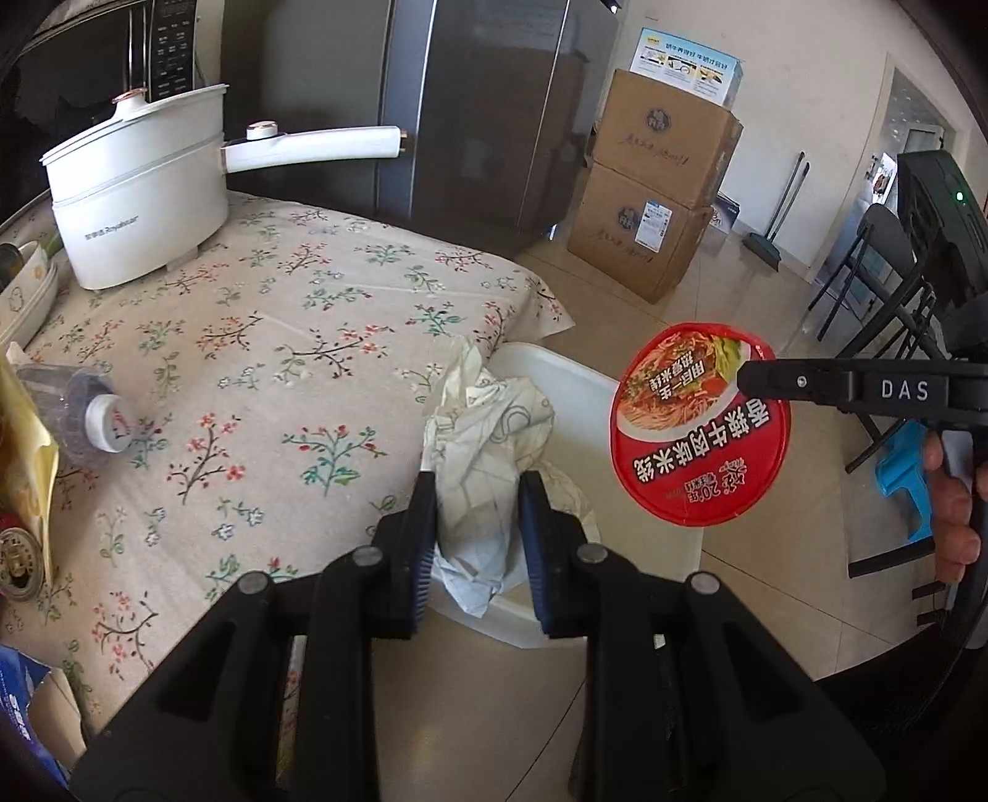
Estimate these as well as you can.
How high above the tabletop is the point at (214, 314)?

0.0 inches

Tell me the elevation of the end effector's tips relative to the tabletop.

2.0 inches

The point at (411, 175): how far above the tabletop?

0.9 inches

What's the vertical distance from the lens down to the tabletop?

6.7 inches

